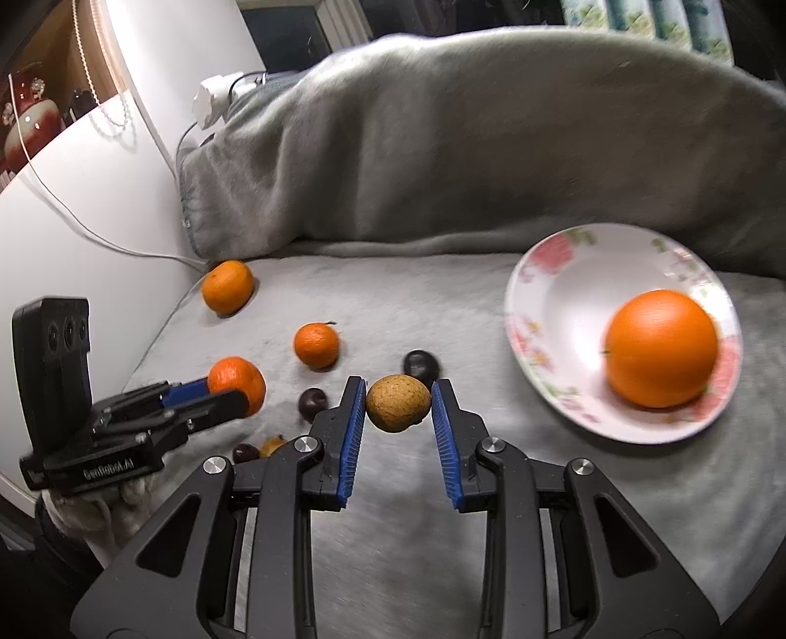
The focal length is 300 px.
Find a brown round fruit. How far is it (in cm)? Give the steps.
Position in the image: (397, 400)
Endpoints: (385, 377), (410, 426)
Size in pixels = √((410 - 385)² + (426 - 377)²) = 55 px
Physical size ≈ 2.2 cm
Depth = focal length · physical size / size in pixels = 300 · 2.2 / 55 = 12.0 cm
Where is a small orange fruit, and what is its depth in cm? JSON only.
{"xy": [227, 287], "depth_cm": 31.7}
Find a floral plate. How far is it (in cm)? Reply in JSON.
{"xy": [569, 285], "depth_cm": 19.9}
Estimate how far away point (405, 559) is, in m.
0.12
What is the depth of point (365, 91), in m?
0.20
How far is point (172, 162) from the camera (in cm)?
36.2
